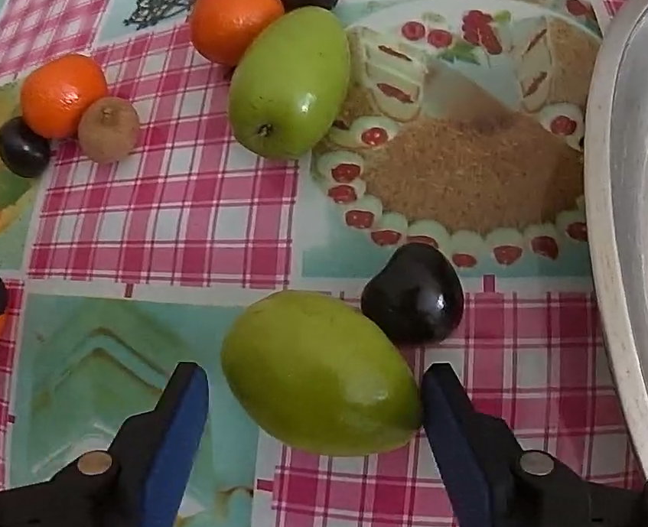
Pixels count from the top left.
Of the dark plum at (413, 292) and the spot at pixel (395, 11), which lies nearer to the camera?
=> The dark plum at (413, 292).
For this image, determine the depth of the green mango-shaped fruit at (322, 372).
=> About 0.103 m.
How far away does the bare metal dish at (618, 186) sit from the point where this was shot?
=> About 0.107 m.
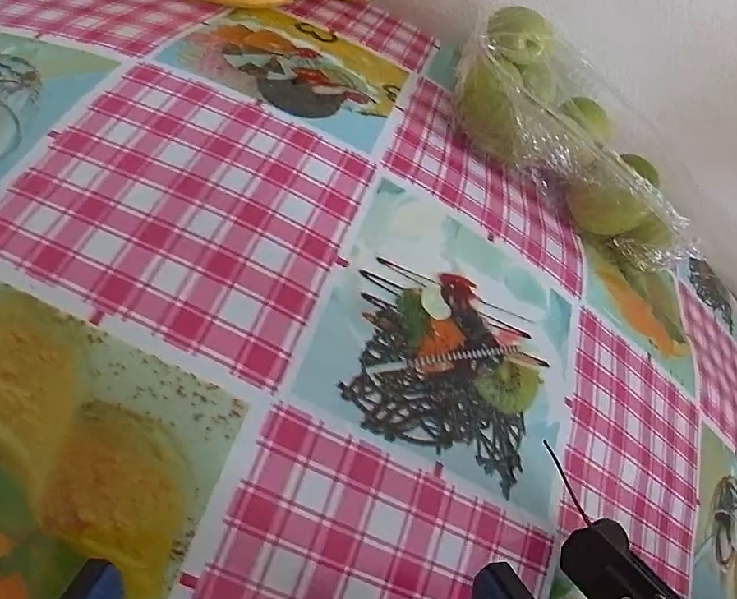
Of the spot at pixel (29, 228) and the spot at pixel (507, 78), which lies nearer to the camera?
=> The spot at pixel (29, 228).
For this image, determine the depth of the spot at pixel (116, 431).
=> About 0.123 m.
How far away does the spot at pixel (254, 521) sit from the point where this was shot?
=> About 0.128 m.
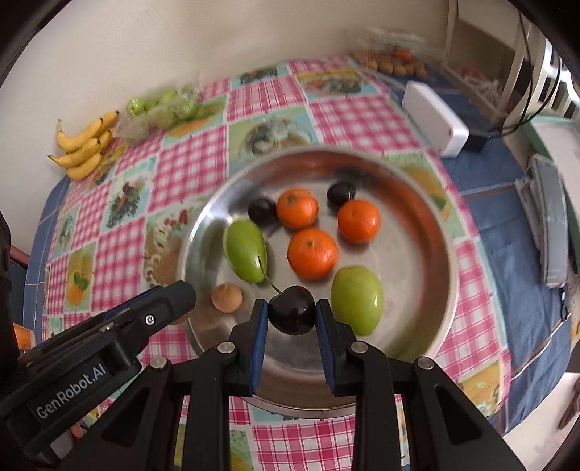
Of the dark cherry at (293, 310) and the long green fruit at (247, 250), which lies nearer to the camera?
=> The dark cherry.
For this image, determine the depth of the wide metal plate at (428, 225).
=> About 0.160 m.
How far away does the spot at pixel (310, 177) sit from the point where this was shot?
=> About 0.212 m.
